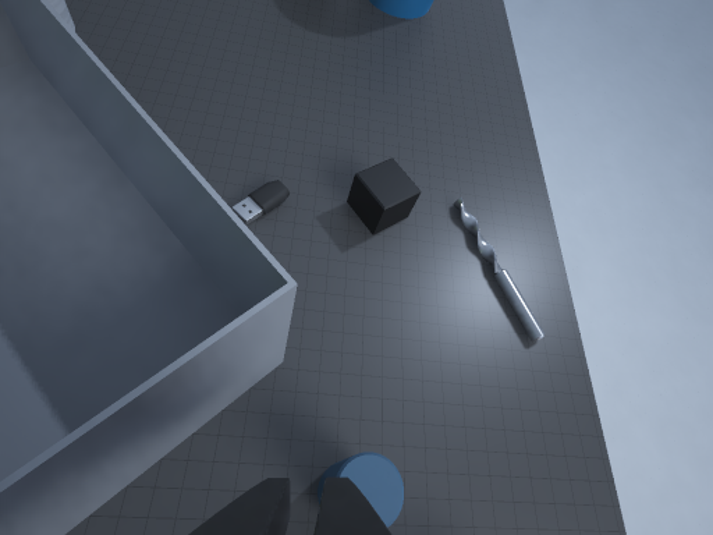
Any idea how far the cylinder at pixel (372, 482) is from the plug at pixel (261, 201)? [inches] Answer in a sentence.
Going straight from the cylinder at pixel (372, 482) to the plug at pixel (261, 201) covers 6 inches.

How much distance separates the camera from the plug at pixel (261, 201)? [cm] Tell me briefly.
The plug at pixel (261, 201) sits 24 centimetres from the camera.

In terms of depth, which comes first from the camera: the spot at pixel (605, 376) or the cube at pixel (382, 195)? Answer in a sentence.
Comparing the spot at pixel (605, 376) and the cube at pixel (382, 195), the smaller distance from the camera belongs to the cube at pixel (382, 195).

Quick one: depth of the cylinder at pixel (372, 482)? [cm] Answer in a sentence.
In camera coordinates, the cylinder at pixel (372, 482) has a depth of 15 centimetres.

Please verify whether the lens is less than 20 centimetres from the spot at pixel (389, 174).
no

